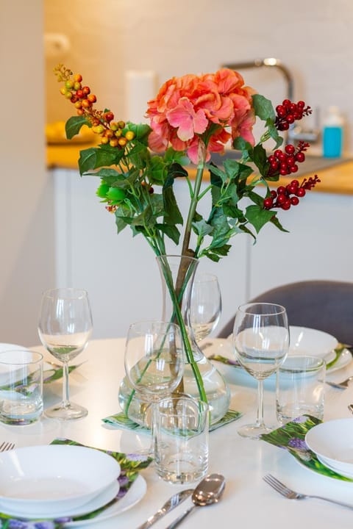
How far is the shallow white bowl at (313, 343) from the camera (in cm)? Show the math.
Endpoints: (289, 339), (337, 345)
True size ≈ 8.4 cm
Apparent size = √((337 - 289)² + (345 - 339)²) = 48 px
Focal length ≈ 1300 px
Distance from the camera = focal length × true size / apparent size = 1300 × 8.4 / 48 = 227.5 cm
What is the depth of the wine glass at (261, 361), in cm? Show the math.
Endpoints: (258, 302), (258, 438)
True size ≈ 19.6 cm
Apparent size = 438 - 302 = 136 px
Distance from the camera = focal length × true size / apparent size = 1300 × 19.6 / 136 = 187.4 cm
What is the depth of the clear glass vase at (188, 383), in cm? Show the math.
Endpoints: (162, 256), (215, 424)
True size ≈ 25.5 cm
Apparent size = √((215 - 162)² + (424 - 256)²) = 176 px
Distance from the camera = focal length × true size / apparent size = 1300 × 25.5 / 176 = 188.4 cm
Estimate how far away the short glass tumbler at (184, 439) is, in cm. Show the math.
Endpoints: (180, 395), (180, 484)
True size ≈ 11.9 cm
Apparent size = 484 - 395 = 89 px
Distance from the camera = focal length × true size / apparent size = 1300 × 11.9 / 89 = 173.8 cm
